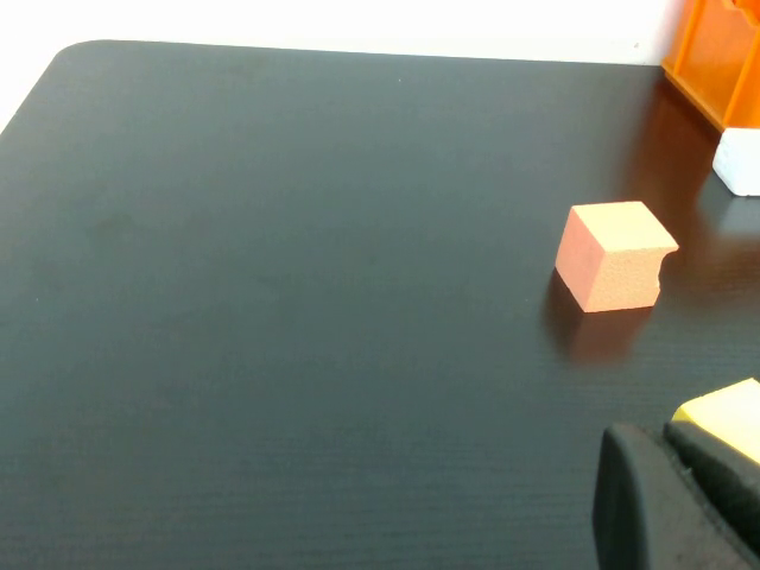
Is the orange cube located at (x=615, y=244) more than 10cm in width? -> No
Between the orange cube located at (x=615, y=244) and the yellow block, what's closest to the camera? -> The yellow block
